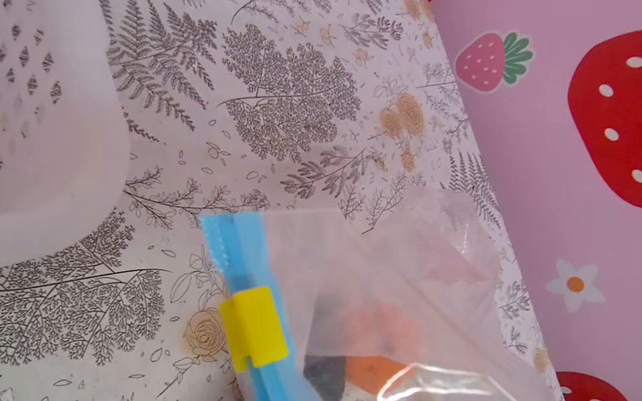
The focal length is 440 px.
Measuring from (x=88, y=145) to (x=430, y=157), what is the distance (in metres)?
0.394

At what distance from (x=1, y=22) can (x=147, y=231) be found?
11.9 cm

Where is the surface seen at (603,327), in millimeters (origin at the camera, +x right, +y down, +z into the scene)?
(337, 147, 552)

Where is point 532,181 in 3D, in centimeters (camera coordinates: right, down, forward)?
(26.2, -1.7, 59.2)

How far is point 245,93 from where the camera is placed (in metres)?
0.340

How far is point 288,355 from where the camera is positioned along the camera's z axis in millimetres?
90

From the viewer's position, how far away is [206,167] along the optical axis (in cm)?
29.6

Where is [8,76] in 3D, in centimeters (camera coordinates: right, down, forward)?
(-12.3, -4.5, 16.9)

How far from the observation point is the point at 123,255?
23.9 centimetres

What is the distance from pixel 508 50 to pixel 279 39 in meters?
0.342

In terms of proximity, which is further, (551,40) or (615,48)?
(551,40)

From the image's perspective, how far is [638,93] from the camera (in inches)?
20.24

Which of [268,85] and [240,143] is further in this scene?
[268,85]

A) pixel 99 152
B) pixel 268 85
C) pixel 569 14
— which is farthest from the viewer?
pixel 569 14

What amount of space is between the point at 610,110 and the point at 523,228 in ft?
0.504

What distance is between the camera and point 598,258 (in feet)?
1.804

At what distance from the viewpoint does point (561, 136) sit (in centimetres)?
56.4

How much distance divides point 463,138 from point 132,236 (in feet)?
1.362

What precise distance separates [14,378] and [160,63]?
20.0 centimetres

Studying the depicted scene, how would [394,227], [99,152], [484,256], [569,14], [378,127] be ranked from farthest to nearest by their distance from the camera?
[569,14], [484,256], [378,127], [394,227], [99,152]

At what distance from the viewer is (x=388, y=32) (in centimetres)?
50.4

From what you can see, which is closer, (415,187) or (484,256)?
(415,187)

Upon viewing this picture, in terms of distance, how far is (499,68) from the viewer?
60.9 cm
